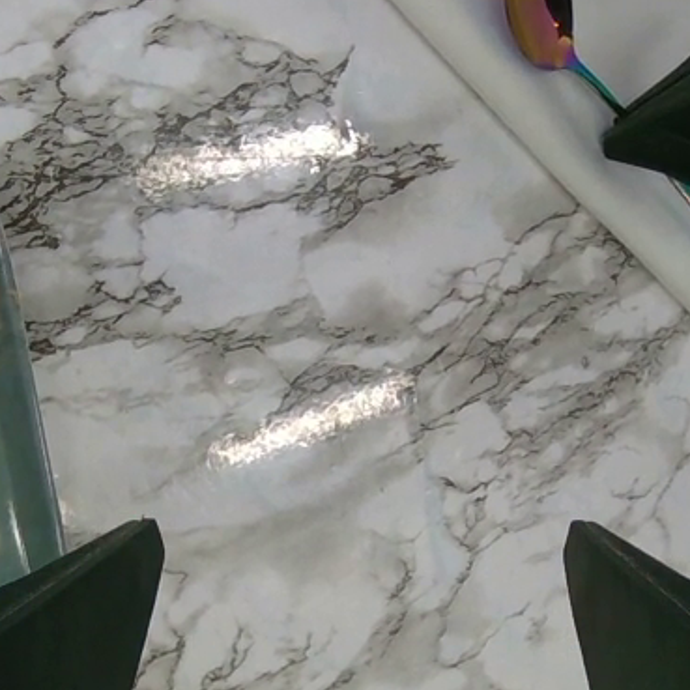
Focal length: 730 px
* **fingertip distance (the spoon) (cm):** 22.5
